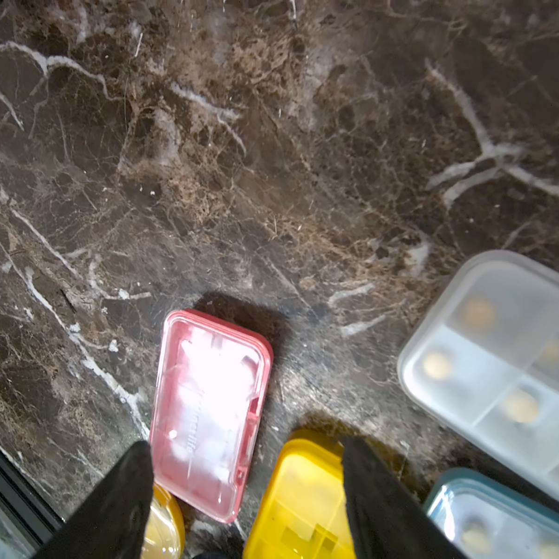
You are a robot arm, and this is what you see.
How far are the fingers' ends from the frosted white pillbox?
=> roughly 12.0 cm
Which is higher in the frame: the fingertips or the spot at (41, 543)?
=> the fingertips
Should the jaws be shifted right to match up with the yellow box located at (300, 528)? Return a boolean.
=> true
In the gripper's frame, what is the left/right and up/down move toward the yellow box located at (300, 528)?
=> right: 2.7 cm / down: 10.0 cm
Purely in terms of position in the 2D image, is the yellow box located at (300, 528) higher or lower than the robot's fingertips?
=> lower
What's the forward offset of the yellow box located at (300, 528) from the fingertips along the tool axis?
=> roughly 3.1 cm
